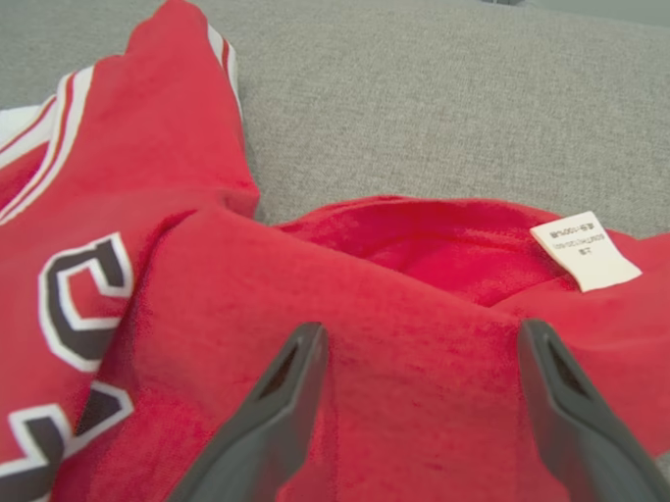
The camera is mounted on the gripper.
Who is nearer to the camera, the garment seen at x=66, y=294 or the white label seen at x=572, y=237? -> garment
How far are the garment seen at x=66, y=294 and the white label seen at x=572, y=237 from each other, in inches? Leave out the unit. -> 5.8
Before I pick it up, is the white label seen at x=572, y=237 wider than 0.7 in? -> Yes.
